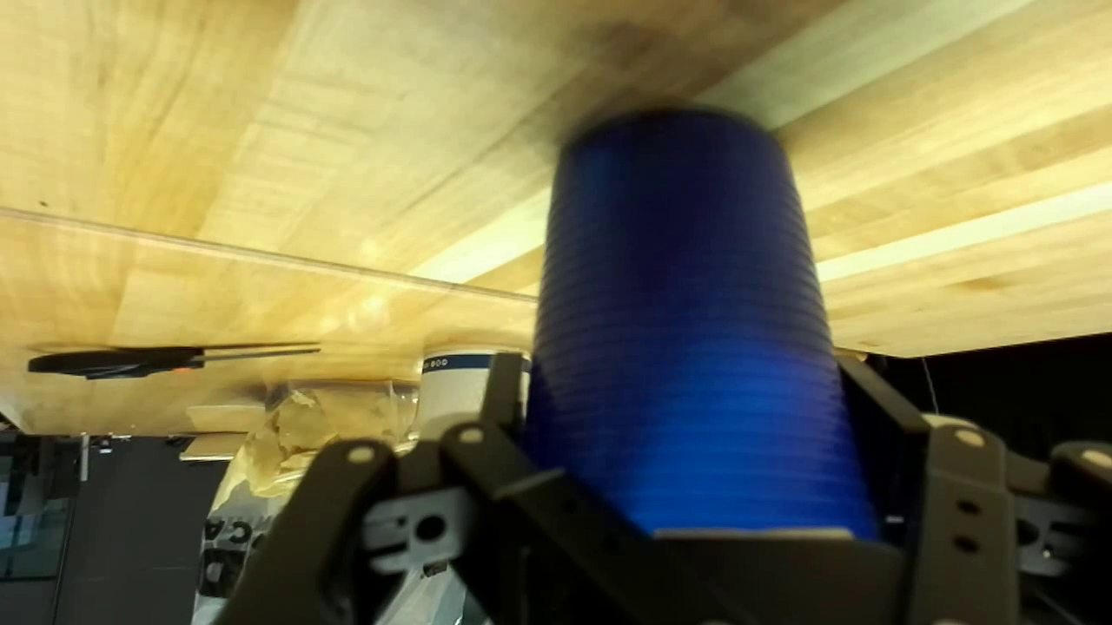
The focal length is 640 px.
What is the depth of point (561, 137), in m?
0.161
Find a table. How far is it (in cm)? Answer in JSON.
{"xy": [217, 131], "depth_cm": 15.7}
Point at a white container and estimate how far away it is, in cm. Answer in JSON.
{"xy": [453, 388], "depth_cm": 43.6}
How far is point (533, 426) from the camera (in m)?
0.135
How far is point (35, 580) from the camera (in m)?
4.913
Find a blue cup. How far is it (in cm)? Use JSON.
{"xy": [686, 320], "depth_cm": 12.7}
